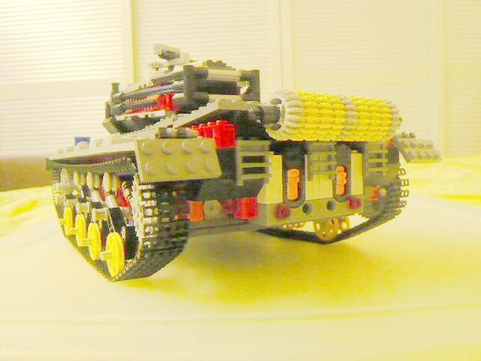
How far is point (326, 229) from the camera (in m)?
0.291
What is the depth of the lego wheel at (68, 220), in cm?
34.1
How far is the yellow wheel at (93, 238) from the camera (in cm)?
25.5
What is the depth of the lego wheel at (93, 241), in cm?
25.5
